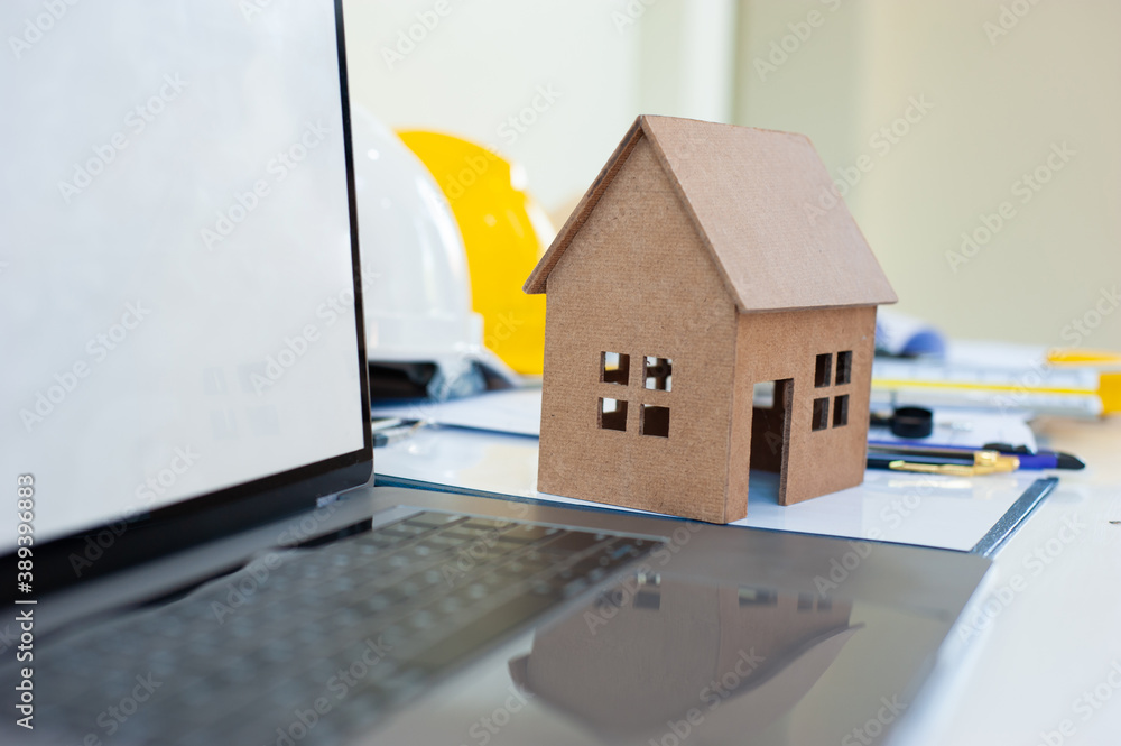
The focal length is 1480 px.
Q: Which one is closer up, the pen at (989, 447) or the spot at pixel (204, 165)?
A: the spot at pixel (204, 165)
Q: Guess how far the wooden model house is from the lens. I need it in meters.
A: 0.527 m
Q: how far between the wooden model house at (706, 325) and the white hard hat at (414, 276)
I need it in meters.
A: 0.231 m
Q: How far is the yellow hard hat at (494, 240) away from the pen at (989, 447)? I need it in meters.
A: 0.311 m
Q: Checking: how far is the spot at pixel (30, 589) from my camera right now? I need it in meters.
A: 0.443 m
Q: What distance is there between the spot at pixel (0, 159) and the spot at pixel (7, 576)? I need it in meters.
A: 0.123 m
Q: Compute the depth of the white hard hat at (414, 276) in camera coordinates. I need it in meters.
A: 0.720 m
